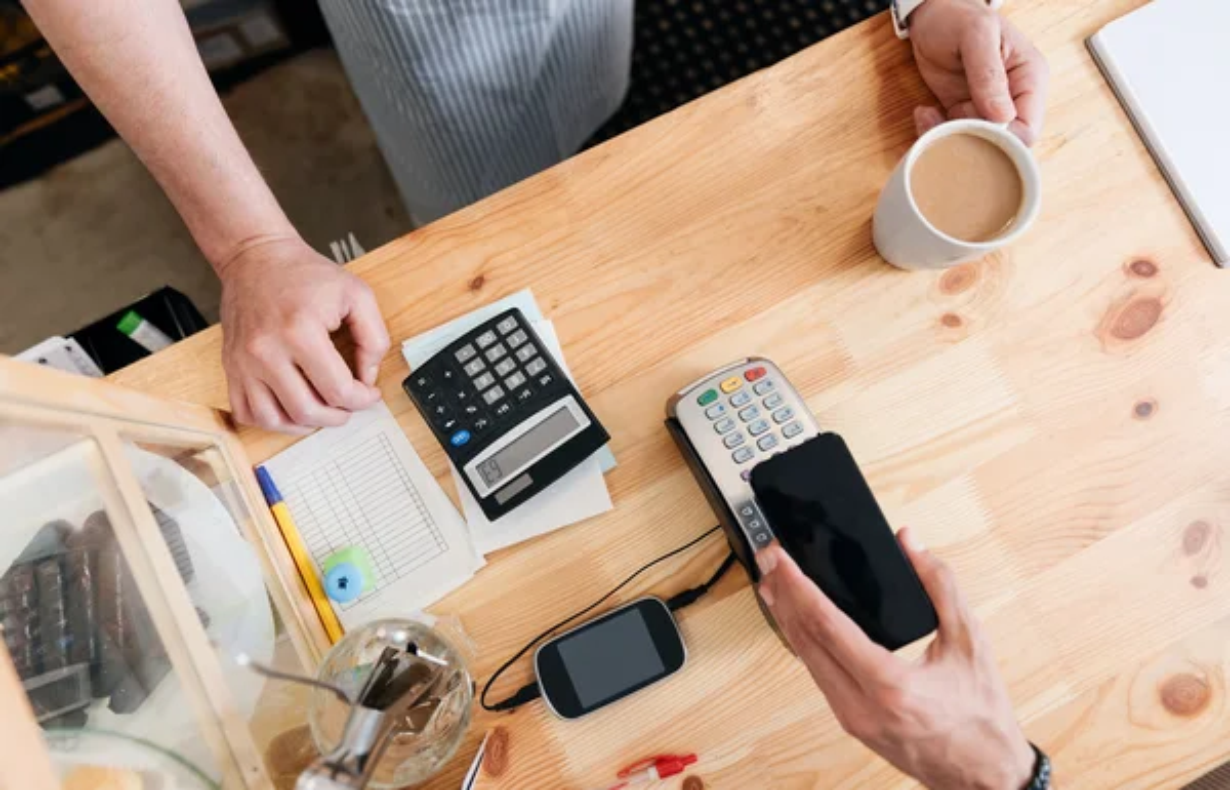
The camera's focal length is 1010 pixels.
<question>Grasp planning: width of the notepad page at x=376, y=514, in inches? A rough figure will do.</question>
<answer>4 inches</answer>
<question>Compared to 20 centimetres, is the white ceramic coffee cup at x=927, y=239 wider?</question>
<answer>No</answer>
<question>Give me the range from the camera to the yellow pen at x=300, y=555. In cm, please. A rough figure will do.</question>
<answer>68 centimetres</answer>
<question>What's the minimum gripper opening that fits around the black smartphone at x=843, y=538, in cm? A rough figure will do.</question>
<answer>6 centimetres</answer>
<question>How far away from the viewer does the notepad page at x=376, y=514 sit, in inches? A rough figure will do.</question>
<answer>27 inches</answer>
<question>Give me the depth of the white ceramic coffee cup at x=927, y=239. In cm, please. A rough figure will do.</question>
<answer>65 centimetres</answer>
